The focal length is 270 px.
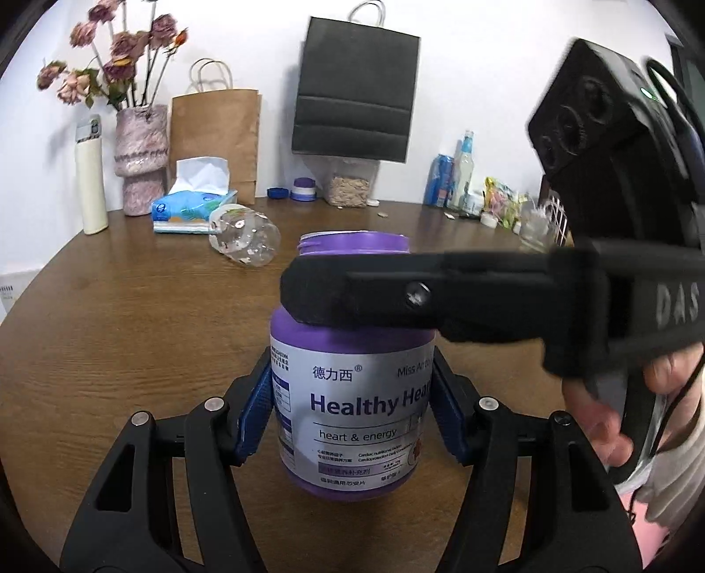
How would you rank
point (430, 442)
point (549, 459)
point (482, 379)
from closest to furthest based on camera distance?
point (549, 459)
point (430, 442)
point (482, 379)

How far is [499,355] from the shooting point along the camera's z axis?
24.3 cm

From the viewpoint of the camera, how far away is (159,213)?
1.169ft

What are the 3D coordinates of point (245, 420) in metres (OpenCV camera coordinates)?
(-0.033, 0.043, 0.072)

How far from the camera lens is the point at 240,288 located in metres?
0.284

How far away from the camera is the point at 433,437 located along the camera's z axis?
0.161 m

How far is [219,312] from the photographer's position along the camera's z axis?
0.798ft

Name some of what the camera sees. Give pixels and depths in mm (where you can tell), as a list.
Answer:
- clear plastic cup (245, 239)
- purple jar (353, 396): 77 mm
- tissue box (193, 207): 365 mm

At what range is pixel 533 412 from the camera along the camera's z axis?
179 millimetres

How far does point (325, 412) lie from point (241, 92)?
2.015 ft

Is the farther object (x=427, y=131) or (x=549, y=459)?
(x=427, y=131)

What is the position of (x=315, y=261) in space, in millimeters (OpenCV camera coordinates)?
(-9, -6, 74)

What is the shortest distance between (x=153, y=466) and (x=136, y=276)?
312 mm

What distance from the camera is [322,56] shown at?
0.404 meters

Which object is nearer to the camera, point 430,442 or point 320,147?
point 430,442

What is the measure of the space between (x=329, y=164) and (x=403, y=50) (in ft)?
1.079

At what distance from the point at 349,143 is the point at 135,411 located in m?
0.561

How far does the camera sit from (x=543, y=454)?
0.053 meters
